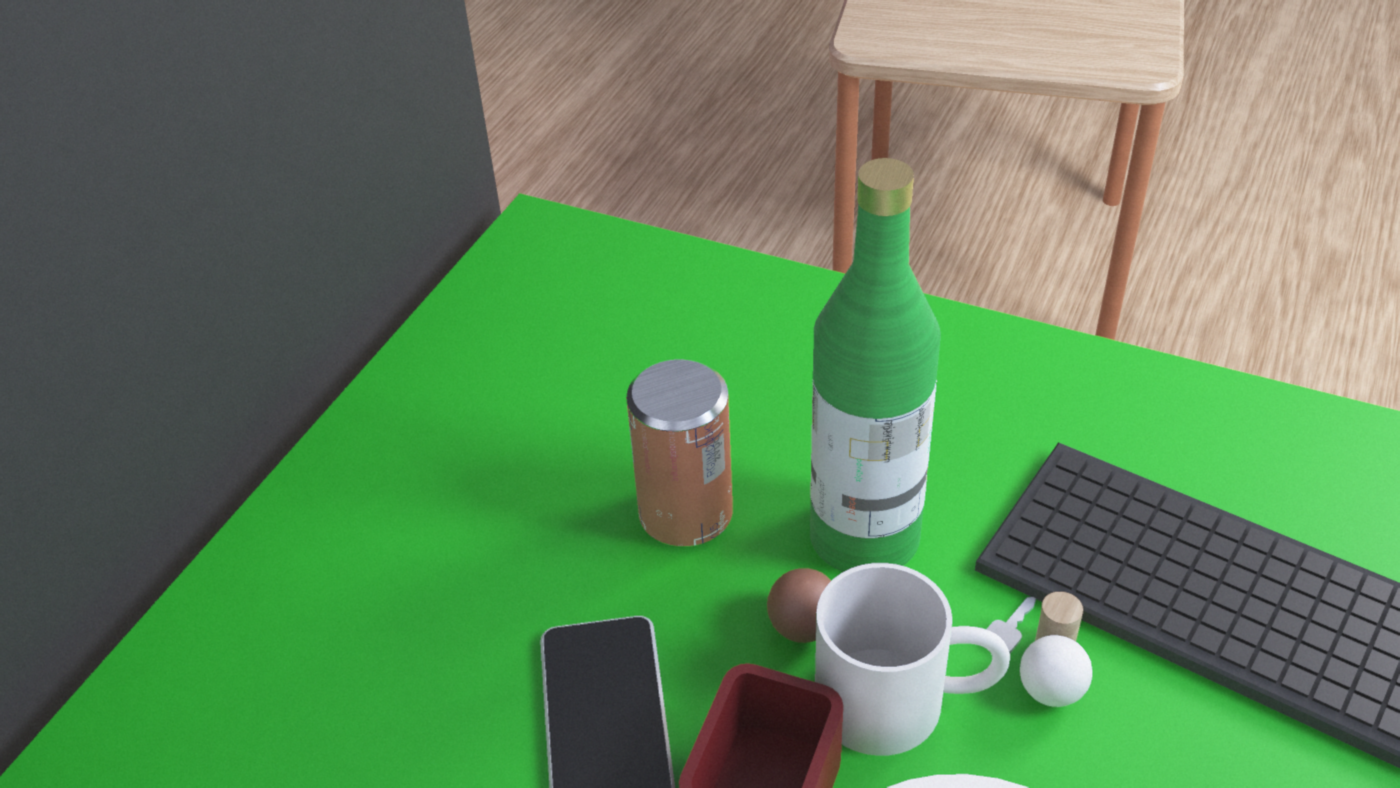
In this image, the depth of the bottle at pixel 873,388 is roughly 84.0 centimetres.
In this image, the depth of the mug at pixel 893,635 is roughly 90.0 centimetres.
A straight line from the mug at pixel 893,635 to the can at pixel 681,451 would be 17.7 centimetres long.
The cylinder at pixel 1060,616 sits 88.1 centimetres from the camera.
For the surface at 586,191 versus the can at pixel 681,451, the deeper object is the surface at 586,191.
